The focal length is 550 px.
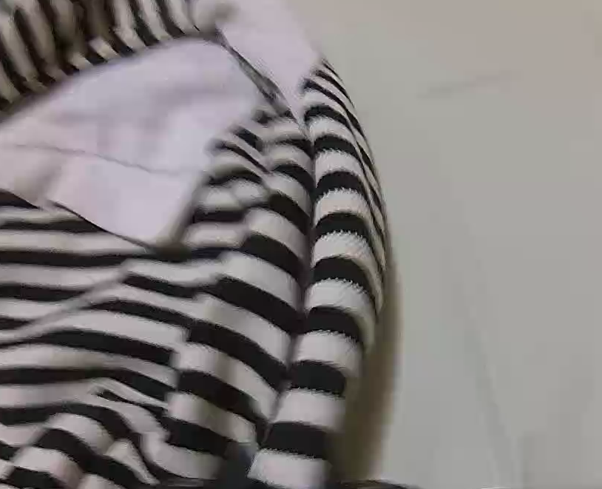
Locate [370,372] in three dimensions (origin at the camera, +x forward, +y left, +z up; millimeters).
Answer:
(180, -23, -42)

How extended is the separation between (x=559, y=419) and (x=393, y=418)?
5.6 cm

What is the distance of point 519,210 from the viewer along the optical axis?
19.9 centimetres

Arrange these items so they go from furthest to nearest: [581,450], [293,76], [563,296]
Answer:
[293,76] > [563,296] > [581,450]

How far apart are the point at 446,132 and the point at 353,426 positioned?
0.409 ft

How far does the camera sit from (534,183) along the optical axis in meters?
0.204

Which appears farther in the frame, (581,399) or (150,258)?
(150,258)

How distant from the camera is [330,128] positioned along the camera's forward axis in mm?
209

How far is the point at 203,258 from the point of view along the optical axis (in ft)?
0.681

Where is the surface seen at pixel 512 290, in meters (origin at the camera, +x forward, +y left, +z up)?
(0.185, -0.074, -0.014)

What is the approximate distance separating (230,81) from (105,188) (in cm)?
7.9

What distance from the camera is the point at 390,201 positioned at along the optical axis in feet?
0.691

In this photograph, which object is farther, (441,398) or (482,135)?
(482,135)

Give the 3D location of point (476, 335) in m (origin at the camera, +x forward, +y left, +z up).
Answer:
(0.179, -0.060, -0.029)

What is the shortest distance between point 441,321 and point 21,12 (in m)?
0.280

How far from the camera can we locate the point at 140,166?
23.7 centimetres

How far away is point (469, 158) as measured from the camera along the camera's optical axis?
0.703 ft

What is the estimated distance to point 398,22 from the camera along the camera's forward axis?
262mm

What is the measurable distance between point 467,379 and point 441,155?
0.301 feet

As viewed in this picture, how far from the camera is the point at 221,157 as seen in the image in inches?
9.15

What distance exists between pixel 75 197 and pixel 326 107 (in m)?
0.114

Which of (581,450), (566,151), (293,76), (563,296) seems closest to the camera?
(581,450)

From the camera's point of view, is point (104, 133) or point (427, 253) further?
point (104, 133)
